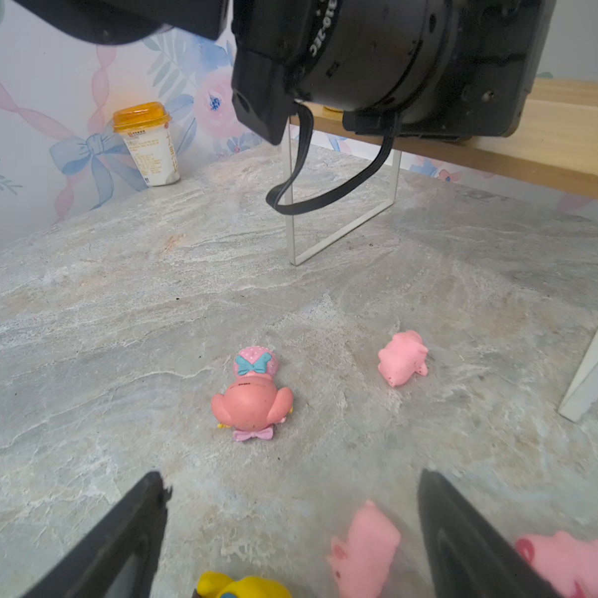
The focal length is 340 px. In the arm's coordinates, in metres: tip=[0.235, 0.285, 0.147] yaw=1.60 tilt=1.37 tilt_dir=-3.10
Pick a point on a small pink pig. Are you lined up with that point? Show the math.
Small pink pig: at (359, 559)
Spot straight below the gripper: below the image
Gap right in the image ~ 0.023 m
Gap up in the image ~ 0.014 m
Image right, in the arm's axes = (cos(yaw), sin(yaw)) = (cos(1.60), sin(1.60)) = (-0.029, 1.000)
Image up, in the arm's axes = (-sin(yaw), cos(yaw)) = (-1.000, -0.029)
Move = gap right * image right + gap up * image up = 0.023 * (-0.029, 1.000) + 0.014 * (-1.000, -0.029) = (-0.015, 0.023) m
Goal = tip + move = (0.235, 0.285) + (-0.015, 0.023) = (0.220, 0.308) m
Length of the move = sqrt((-0.015)**2 + 0.023**2) = 0.027 m
Lined up (within 0.02 m)? 0.027 >= 0.02, so no
